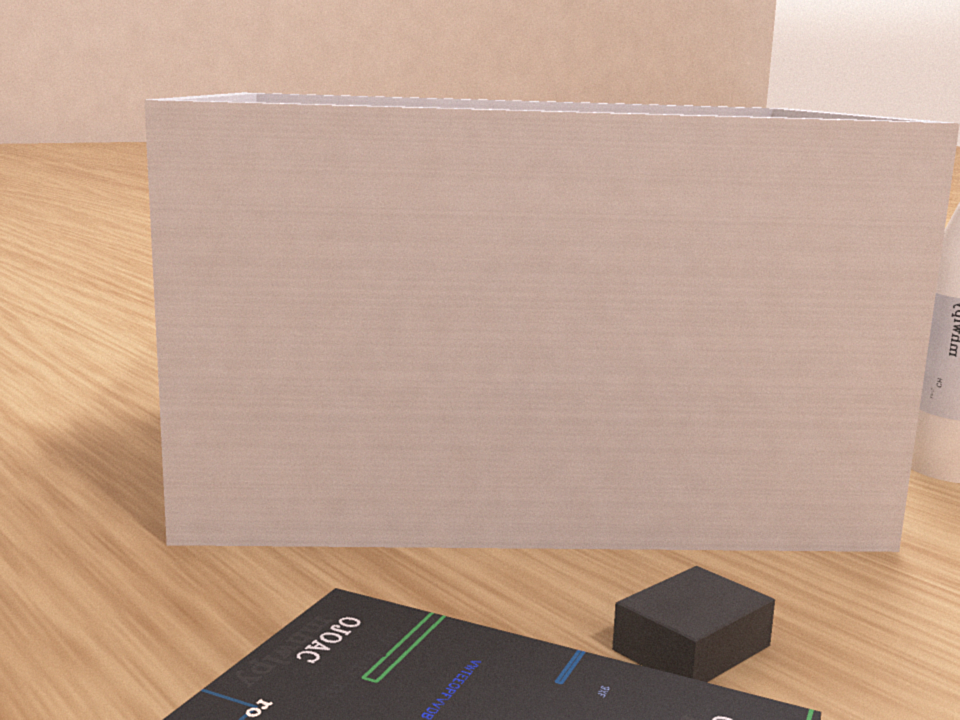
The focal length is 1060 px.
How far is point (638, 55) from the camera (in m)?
4.990
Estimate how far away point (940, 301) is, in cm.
64.7
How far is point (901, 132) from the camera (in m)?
0.501
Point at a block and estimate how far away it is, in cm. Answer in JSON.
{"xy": [693, 624], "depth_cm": 42.7}
